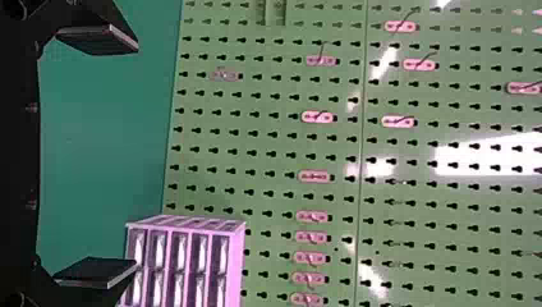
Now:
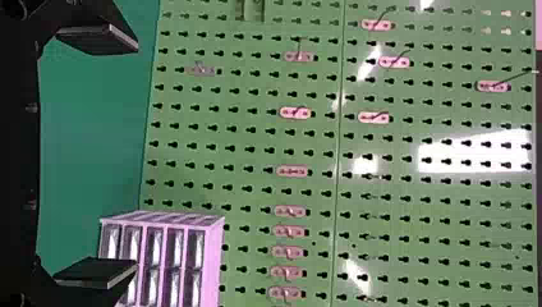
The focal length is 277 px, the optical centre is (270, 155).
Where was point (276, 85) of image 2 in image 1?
[298, 89]
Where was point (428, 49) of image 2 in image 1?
[455, 50]
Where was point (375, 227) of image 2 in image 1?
[399, 233]
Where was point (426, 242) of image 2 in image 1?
[453, 250]
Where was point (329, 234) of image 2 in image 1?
[351, 240]
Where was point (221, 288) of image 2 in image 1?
[243, 293]
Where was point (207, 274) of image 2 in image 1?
[230, 279]
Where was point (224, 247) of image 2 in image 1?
[245, 252]
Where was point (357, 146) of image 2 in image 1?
[380, 151]
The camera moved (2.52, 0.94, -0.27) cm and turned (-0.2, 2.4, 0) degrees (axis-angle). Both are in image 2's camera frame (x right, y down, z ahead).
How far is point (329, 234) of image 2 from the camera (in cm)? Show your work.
Same point in image 1: (351, 240)
Lens distortion: small
Corrected for the turn = (351, 240) rotated by (0.2, -2.4, 0) degrees = (338, 238)
Disparity in x = 338 - 329 = 9 px, too small to triangulate
Estimated depth: about 71.5 cm
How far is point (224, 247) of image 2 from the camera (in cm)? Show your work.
Same point in image 1: (245, 252)
Lens distortion: small
Corrected for the turn = (245, 252) rotated by (0.2, -2.4, 0) degrees = (233, 251)
Disparity in x = 233 - 224 = 9 px, too small to triangulate
Estimated depth: about 71.2 cm
